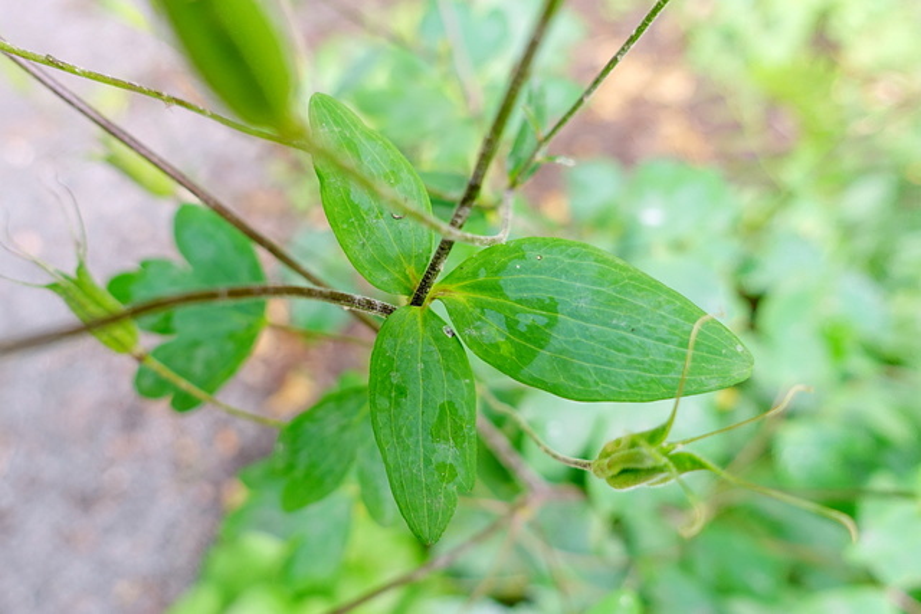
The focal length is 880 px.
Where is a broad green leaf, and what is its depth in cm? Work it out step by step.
Location: (584, 324)
Edges: (441, 283), (749, 370)
Size in the image = √((749 - 441)² + (370 - 283)²) = 320 px
True size ≈ 4.5 cm
Depth = focal length × true size / size in the image = 880 × 4.5 / 320 = 12.4 cm
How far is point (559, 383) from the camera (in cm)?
12.4
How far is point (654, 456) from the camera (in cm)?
12.7
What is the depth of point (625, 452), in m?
0.13
